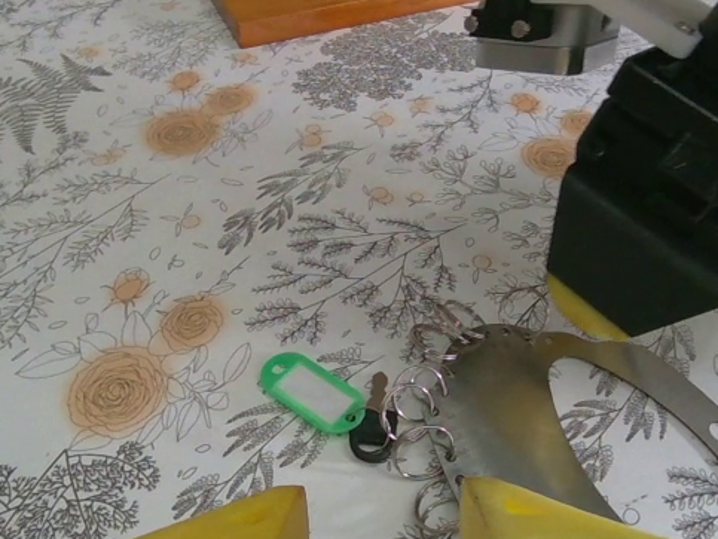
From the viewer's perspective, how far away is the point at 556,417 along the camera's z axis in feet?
0.742

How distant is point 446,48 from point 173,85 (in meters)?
0.189

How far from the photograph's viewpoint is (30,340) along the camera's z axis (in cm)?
25.2

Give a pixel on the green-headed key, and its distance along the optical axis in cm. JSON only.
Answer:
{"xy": [314, 389], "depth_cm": 23.4}

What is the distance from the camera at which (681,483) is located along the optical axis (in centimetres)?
20.9

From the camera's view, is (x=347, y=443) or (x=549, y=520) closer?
(x=549, y=520)

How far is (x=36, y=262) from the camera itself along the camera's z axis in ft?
0.924

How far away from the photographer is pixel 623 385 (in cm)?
23.6

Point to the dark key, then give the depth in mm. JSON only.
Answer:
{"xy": [373, 434], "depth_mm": 217}

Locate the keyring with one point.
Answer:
(525, 413)

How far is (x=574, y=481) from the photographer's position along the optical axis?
20.9 centimetres

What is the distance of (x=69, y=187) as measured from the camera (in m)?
0.317

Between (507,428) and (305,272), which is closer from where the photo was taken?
(507,428)

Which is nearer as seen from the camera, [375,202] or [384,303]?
[384,303]

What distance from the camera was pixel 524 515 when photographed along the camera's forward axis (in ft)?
0.246

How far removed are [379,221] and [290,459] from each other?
5.22 inches

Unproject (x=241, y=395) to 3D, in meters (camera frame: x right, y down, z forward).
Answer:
(-0.048, 0.051, 0.234)

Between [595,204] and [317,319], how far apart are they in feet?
0.433

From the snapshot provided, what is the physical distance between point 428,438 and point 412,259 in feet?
0.308

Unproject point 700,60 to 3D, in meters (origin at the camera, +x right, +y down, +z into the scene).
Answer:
(0.088, -0.054, 0.148)
